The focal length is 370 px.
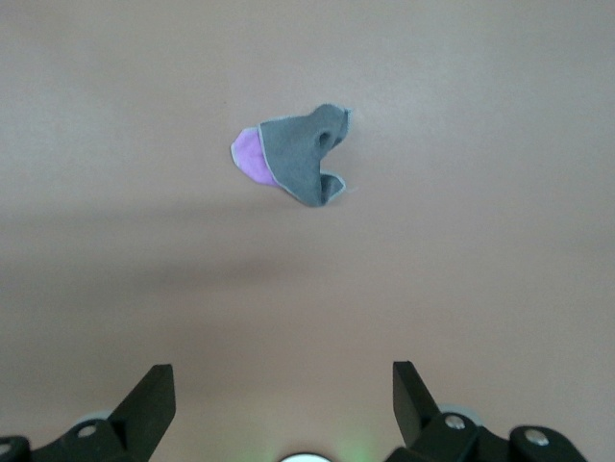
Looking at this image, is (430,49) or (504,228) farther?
(504,228)

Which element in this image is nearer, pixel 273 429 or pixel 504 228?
pixel 504 228

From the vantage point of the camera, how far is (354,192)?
59.4cm

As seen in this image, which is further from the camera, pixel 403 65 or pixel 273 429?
pixel 273 429

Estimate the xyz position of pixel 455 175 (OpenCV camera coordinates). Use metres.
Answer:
(0.229, -0.090, 0.586)

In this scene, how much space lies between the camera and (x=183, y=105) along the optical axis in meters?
0.565

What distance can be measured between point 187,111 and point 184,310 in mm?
329

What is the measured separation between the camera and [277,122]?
1.857 ft

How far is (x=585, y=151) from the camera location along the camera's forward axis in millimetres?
575

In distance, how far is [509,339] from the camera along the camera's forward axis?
2.125 feet

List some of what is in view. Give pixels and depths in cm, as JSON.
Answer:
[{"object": "towel", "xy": [300, 159], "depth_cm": 56.2}]

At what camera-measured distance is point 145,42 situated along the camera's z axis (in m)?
0.545

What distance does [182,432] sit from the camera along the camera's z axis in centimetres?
69.3

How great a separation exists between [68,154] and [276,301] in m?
0.406

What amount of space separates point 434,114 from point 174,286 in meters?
0.505

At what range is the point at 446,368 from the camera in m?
0.661

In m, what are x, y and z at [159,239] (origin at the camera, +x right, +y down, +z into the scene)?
(-0.249, 0.011, 0.611)

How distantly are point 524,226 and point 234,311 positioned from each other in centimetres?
50.1
